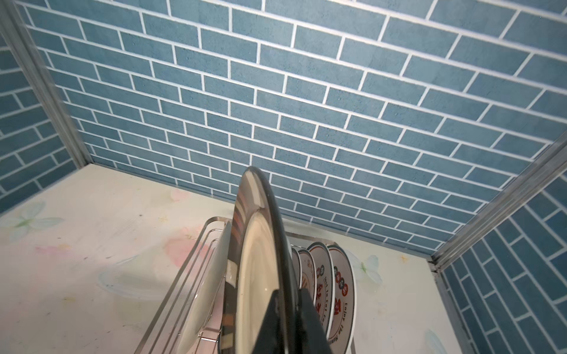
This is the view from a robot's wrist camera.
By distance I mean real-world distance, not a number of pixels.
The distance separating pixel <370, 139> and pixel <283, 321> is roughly 47.2 centimetres.
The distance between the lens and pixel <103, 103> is 54.6 centimetres.
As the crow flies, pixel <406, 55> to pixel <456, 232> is 50.2 centimetres.
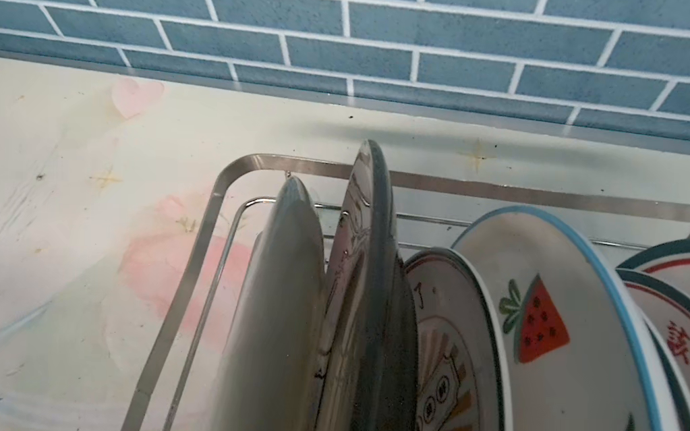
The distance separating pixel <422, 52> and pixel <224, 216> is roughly 22.2 centimetres.
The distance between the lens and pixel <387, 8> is 38.1 centimetres.
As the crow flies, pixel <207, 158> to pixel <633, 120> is 39.8 centimetres.
